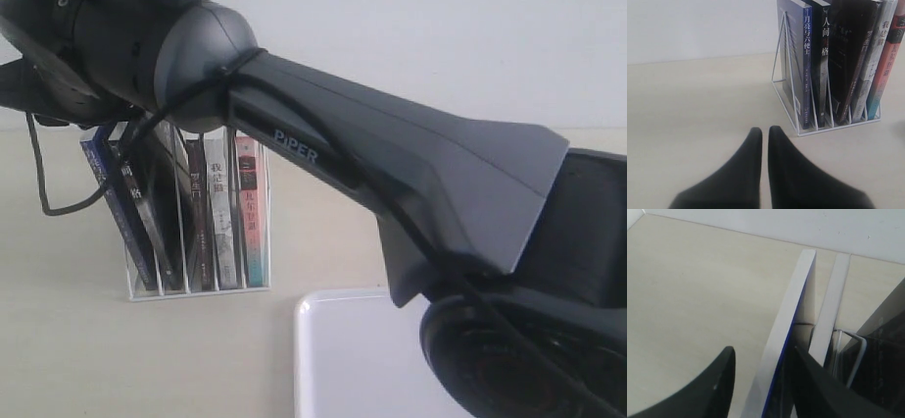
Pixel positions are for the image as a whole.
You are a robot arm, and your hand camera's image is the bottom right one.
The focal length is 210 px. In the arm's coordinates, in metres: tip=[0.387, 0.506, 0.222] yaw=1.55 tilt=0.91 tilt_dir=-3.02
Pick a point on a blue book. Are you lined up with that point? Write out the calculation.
Blue book: at (778, 331)
Where the gripper would land if it went straight down: (767, 368)
Error right in the image ≈ 0.007 m
Error up in the image ≈ 0.024 m
Image right, in the arm's axes = (cos(yaw), sin(yaw)) = (cos(1.55), sin(1.55)) = (0.021, 1.000)
Image up, in the arm's axes = (-sin(yaw), cos(yaw)) = (-1.000, 0.021)
Move = error right × image right + error up × image up = 0.007 × (0.021, 1.000) + 0.024 × (-1.000, 0.021) = (-0.024, 0.008) m
Goal = tip + move = (0.387, 0.506) + (-0.024, 0.008) = (0.363, 0.514) m
Distance to move = √((-0.024)² + 0.008²) = 0.025 m
Lined up (within 0.02 m)? 0.025 ≥ 0.02, so no
